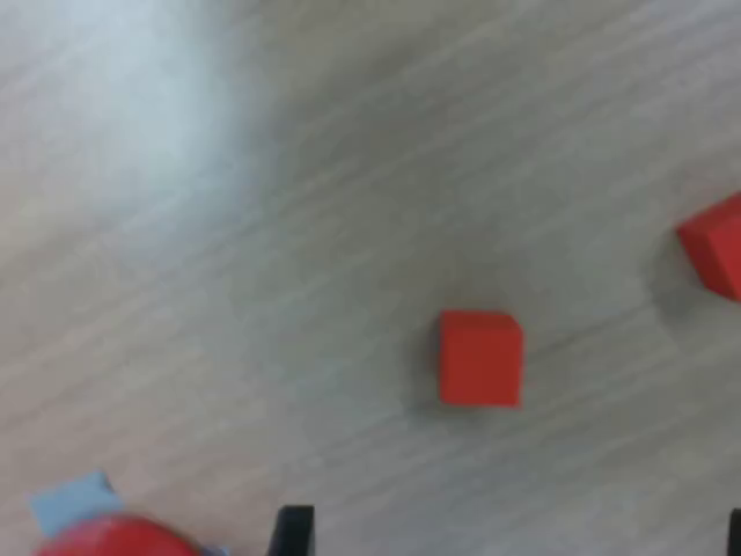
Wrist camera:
[request] Give your best guess for how wide the small solid red cube at pixel x=482, y=344 is. Measure in centimeters.
[reply] 2.6
